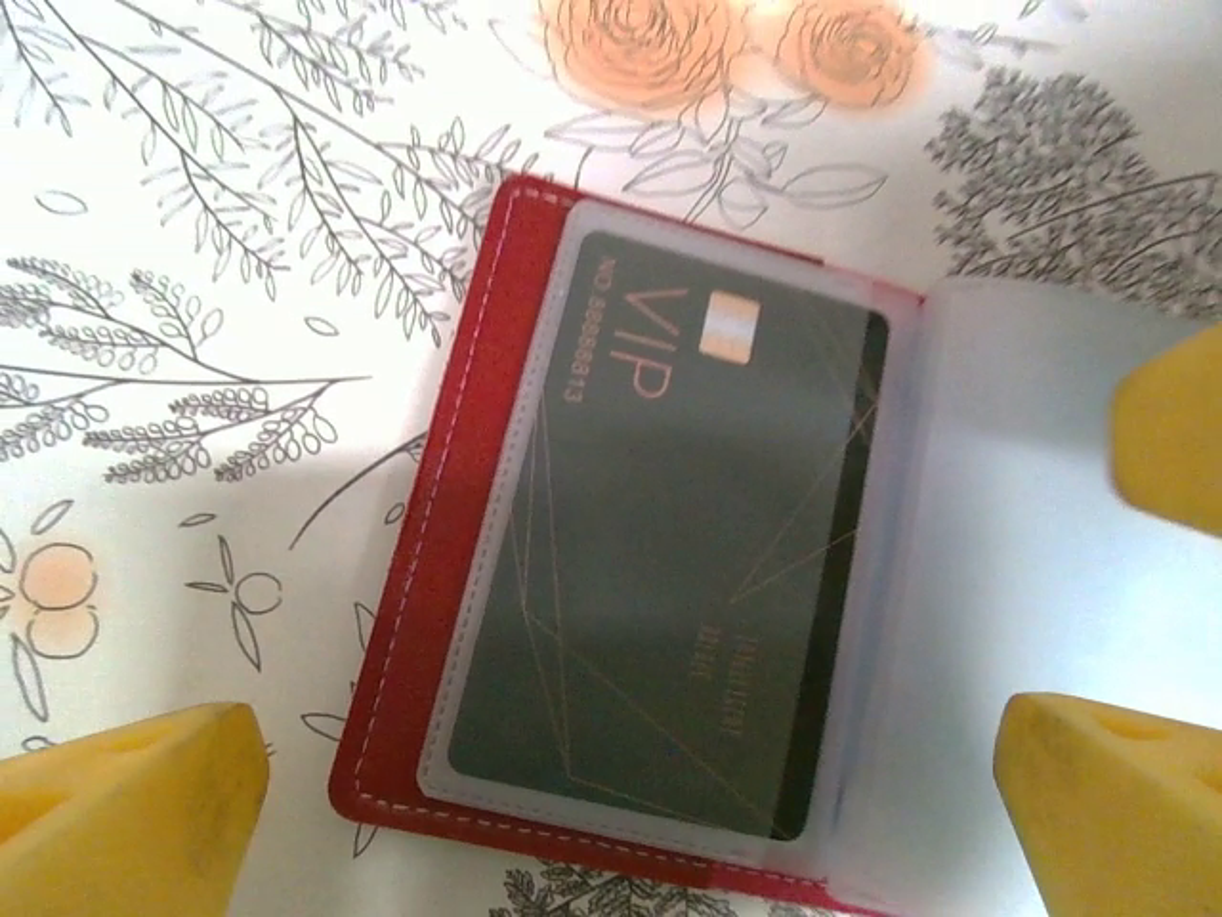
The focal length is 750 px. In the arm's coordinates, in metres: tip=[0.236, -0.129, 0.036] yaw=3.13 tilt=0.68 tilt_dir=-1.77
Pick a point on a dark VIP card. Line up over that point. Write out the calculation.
Dark VIP card: pixel (652, 673)
Spot straight below the gripper: (612, 714)
Offset right in the picture ~ 0.006 m
Offset up in the picture ~ 0.006 m
Picture right, in the arm's axes = (cos(yaw), sin(yaw)) = (cos(3.13), sin(3.13)) = (-1.000, 0.012)
Picture up, in the arm's axes = (-sin(yaw), cos(yaw)) = (-0.012, -1.000)
Move = offset right * picture right + offset up * picture up = 0.006 * (-1.000, 0.012) + 0.006 * (-0.012, -1.000) = (-0.006, -0.006) m
New position = tip + move = (0.236, -0.129) + (-0.006, -0.006) = (0.230, -0.135) m
Distance to move = sqrt((-0.006)**2 + (-0.006)**2) = 0.008 m
Lined up before the move (within 0.02 m)? 0.008 < 0.02, so yes
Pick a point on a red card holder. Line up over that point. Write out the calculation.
Red card holder: pixel (375, 791)
Spot straight below the gripper: (612, 714)
Offset right in the picture ~ -0.035 m
Offset up in the picture ~ -0.010 m
Picture right, in the arm's axes = (cos(yaw), sin(yaw)) = (cos(3.13), sin(3.13)) = (-1.000, 0.012)
Picture up, in the arm's axes = (-sin(yaw), cos(yaw)) = (-0.012, -1.000)
Move = offset right * picture right + offset up * picture up = -0.035 * (-1.000, 0.012) + (-0.010) * (-0.012, -1.000) = (0.035, 0.010) m
New position = tip + move = (0.236, -0.129) + (0.035, 0.010) = (0.271, -0.119) m
Distance to move = sqrt(0.035**2 + 0.010**2) = 0.036 m
Lined up before the move (within 0.02 m)? 0.036 >= 0.02, so no
